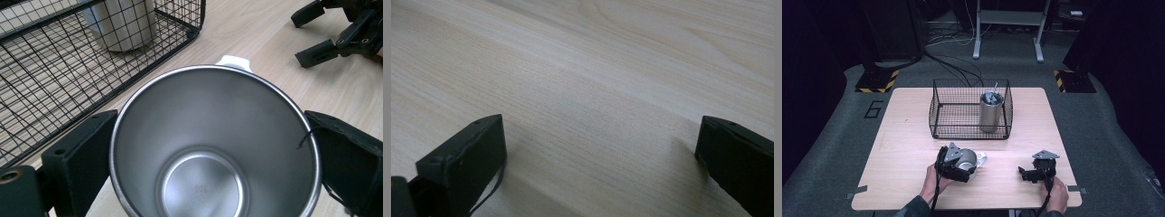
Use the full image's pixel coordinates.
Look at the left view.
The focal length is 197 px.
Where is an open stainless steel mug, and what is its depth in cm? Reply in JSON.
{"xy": [212, 136], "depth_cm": 13.3}
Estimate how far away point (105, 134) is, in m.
0.081
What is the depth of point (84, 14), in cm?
22.6
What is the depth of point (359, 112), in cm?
21.3
